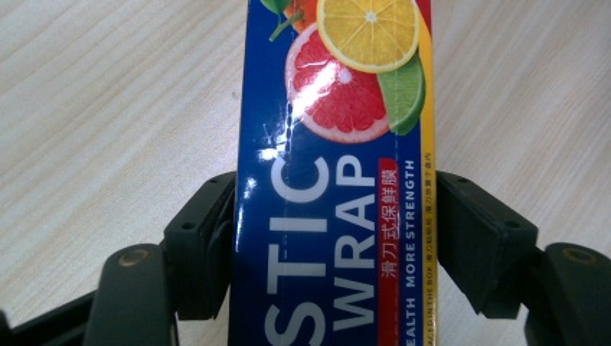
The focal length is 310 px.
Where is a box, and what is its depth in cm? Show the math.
Pixel: (333, 280)
Opposite edges: (238, 173), (434, 173)
Size in the image = 434 - 238 = 196 px
Physical size ≈ 4.3 cm
Distance = focal length × physical size / size in the image = 310 × 4.3 / 196 = 6.8 cm
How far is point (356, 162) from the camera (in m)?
0.069
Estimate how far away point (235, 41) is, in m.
0.135
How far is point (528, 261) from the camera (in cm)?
6.5
